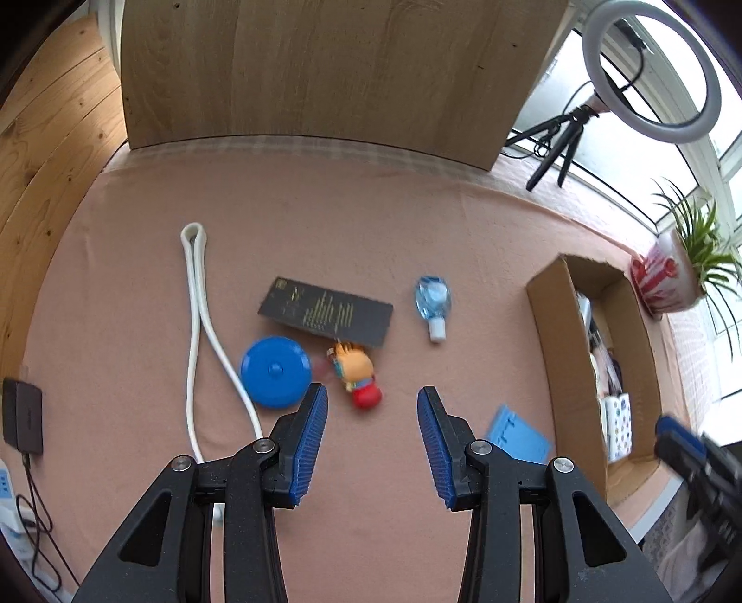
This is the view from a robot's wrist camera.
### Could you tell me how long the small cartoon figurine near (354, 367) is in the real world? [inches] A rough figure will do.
Around 2 inches, longest side.

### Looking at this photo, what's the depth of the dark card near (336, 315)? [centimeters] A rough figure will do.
The dark card near (336, 315) sits about 23 centimeters away.

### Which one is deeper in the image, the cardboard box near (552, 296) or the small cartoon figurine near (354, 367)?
The cardboard box is deeper.

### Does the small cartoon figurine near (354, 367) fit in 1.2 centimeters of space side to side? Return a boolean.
False

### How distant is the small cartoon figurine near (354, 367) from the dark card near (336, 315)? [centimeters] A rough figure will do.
They're about 5 centimeters apart.

